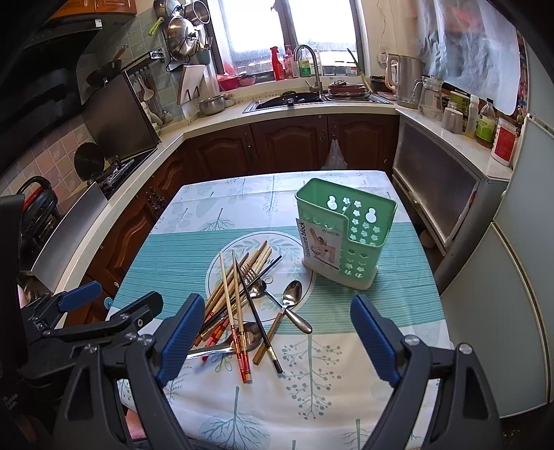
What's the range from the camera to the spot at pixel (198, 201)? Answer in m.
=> Roughly 0.584 meters
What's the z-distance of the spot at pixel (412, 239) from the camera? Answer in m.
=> Roughly 0.366 meters
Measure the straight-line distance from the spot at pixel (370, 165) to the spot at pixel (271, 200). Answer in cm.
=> Roughly 75.6 centimeters
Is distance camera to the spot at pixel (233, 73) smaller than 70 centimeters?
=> No
